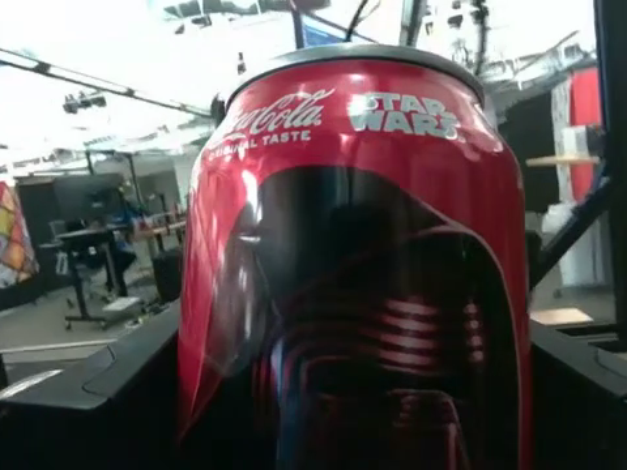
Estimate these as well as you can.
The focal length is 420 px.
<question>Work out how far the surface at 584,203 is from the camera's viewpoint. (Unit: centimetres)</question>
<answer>Looks like 56.1 cm.</answer>
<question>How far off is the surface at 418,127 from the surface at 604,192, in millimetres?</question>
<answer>Around 600 mm, point to point.</answer>
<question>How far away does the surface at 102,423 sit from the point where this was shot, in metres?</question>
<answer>About 0.062 m.</answer>
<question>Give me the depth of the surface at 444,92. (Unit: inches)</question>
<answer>Maybe 3.0 in.</answer>
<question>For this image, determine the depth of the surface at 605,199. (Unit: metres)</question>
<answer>I'd say 0.551 m.</answer>
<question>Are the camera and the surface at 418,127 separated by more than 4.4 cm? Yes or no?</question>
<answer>yes</answer>
